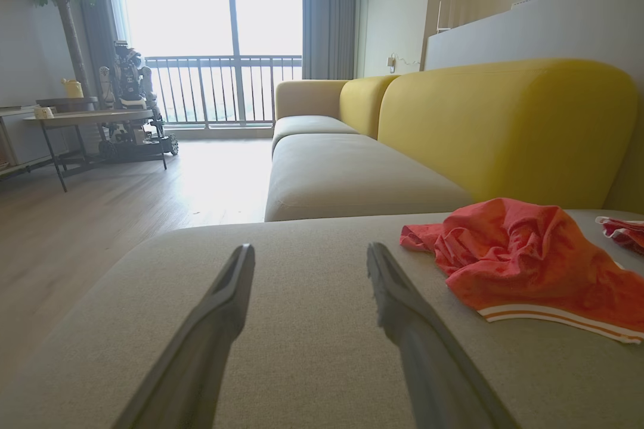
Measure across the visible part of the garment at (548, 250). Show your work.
True size ≈ 11.9 cm
Endpoints: (538, 318), (556, 206)
Apparent size = sqrt((556 - 538)^2 + (318 - 206)^2) = 113 px
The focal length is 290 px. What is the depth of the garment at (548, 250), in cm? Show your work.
Depth = focal length * true size / apparent size = 290 * 11.9 / 113 = 30.5 cm
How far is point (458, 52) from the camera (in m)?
1.441
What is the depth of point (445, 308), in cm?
31.5
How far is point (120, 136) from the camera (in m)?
2.604
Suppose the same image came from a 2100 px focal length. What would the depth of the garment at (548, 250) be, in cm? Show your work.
Depth = focal length * true size / apparent size = 2100 * 11.9 / 113 = 221.2 cm
